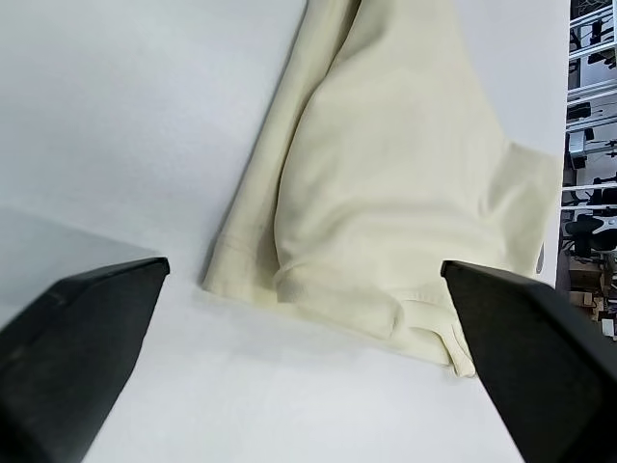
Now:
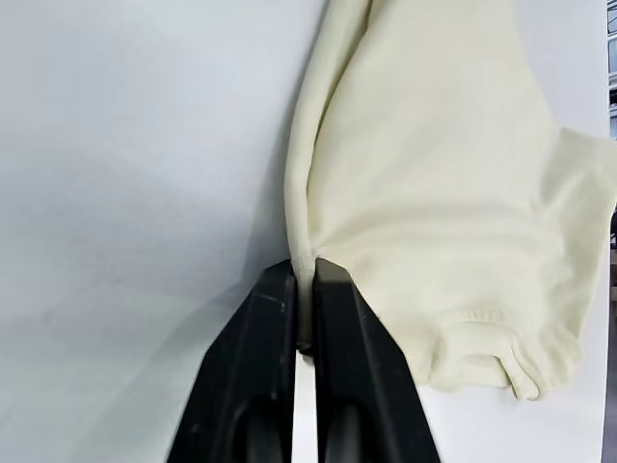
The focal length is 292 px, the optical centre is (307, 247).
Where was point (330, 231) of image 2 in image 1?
[311, 235]
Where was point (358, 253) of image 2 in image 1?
[333, 253]
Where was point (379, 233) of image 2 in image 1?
[351, 237]
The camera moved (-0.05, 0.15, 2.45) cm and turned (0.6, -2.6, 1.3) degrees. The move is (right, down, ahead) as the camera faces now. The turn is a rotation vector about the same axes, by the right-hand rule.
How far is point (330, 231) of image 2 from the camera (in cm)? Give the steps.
Match in image 1: (311, 235)
Lens distortion: small
Without the rotation = (311, 235) rotated by (-0.6, 2.6, -1.3) degrees = (324, 238)
Shift in y = 238 - 231 = 7 px, too small to triangulate
Depth by eye ≈ 9.4 cm
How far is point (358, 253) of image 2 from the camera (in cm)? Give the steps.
Match in image 1: (333, 253)
Lens distortion: small
Without the rotation = (333, 253) rotated by (-0.6, 2.6, -1.3) degrees = (347, 255)
Shift in x = 347 - 358 = -11 px
Pixels from centre = 347 - 307 = 40 px
Depth = (focal length * move right - pixels from centre * move ahead) / shift = (292 * (-0.05) - 40 * 2.45) / (-11) = (-14.6 - 98) / (-11) = -112.6 / (-11) = 10.2 cm
